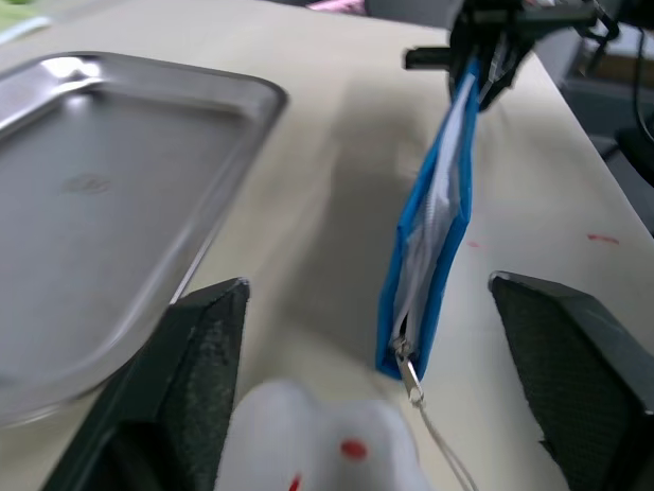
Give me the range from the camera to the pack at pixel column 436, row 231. About 13.8 centimeters.
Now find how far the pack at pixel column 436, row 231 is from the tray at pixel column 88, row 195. I get 21.5 centimeters.
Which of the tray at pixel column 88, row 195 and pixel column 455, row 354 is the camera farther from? That's the tray at pixel column 88, row 195.
